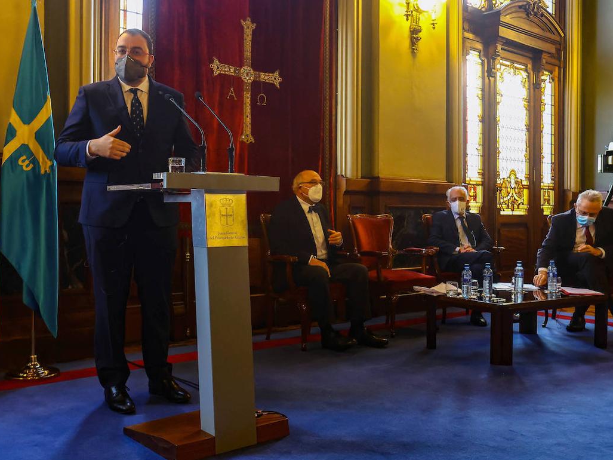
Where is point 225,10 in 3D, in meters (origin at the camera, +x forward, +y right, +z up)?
(4.34, -0.56, 1.50)

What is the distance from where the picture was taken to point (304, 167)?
4.85m

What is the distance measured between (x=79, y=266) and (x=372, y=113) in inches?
113

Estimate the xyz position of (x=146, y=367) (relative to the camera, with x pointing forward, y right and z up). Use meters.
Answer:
(2.88, -0.73, -0.62)

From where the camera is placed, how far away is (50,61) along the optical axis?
3.67 m

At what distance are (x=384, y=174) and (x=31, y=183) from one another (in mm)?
3109

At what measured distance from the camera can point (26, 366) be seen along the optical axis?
3.32 m

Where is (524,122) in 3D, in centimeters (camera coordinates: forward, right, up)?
(729, 247, 122)

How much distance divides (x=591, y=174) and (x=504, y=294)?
451 centimetres

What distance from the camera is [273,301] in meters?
4.72

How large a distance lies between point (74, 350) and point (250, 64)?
2277mm

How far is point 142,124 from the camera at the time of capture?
9.14ft

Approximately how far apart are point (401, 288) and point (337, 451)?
232 centimetres

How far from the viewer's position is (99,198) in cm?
265

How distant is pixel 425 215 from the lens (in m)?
5.43

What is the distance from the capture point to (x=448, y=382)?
3306mm

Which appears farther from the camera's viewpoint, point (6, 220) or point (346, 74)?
point (346, 74)

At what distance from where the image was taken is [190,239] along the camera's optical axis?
4.20m

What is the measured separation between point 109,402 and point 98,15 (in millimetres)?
2374

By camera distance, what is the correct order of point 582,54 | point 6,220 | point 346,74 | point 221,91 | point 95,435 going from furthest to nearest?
1. point 582,54
2. point 346,74
3. point 221,91
4. point 6,220
5. point 95,435

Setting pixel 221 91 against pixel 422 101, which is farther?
pixel 422 101

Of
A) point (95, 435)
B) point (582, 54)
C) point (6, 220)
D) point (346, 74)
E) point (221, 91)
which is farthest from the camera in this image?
point (582, 54)
